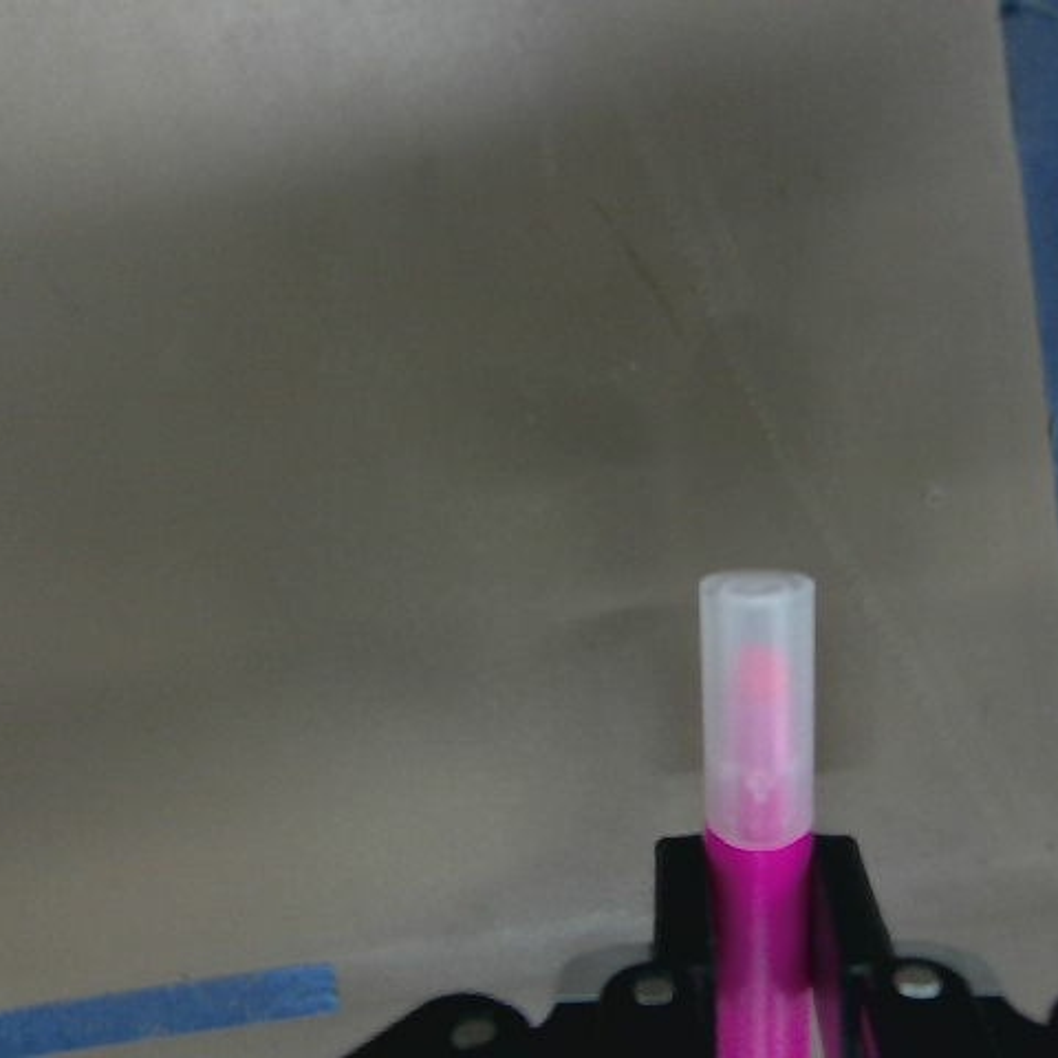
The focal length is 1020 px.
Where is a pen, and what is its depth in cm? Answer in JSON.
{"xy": [754, 611], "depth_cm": 14.0}
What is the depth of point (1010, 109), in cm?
15.0
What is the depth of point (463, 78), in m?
0.150
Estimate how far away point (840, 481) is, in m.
0.161
